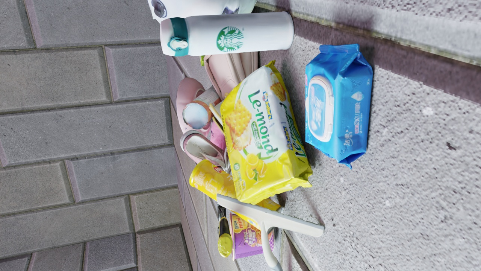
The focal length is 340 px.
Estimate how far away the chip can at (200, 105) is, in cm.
92.5
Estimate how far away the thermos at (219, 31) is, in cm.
58.8
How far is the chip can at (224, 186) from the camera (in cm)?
76.6
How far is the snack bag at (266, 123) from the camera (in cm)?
65.0
